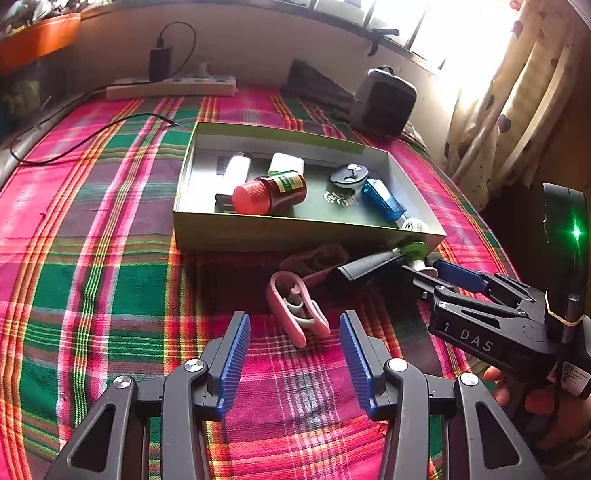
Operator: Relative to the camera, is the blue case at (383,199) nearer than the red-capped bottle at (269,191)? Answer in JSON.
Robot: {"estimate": false}
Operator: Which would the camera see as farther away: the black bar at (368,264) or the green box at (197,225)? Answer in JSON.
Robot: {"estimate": "black bar"}
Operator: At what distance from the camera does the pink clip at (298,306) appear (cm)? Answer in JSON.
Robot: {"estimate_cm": 14.9}
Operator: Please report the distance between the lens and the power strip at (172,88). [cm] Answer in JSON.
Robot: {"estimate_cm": 35.0}
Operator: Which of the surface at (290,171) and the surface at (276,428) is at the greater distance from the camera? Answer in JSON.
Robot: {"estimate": "surface at (290,171)"}
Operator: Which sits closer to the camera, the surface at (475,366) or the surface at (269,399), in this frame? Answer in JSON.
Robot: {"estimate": "surface at (269,399)"}
